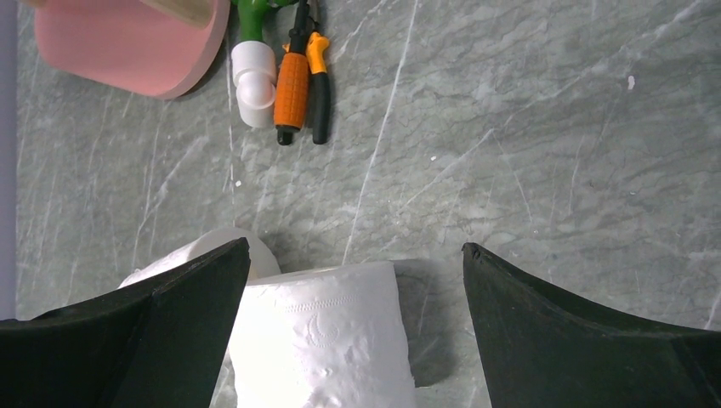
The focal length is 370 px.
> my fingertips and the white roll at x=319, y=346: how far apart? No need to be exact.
around 3 inches
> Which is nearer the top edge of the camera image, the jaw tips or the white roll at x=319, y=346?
the jaw tips
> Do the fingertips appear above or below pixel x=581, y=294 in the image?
above
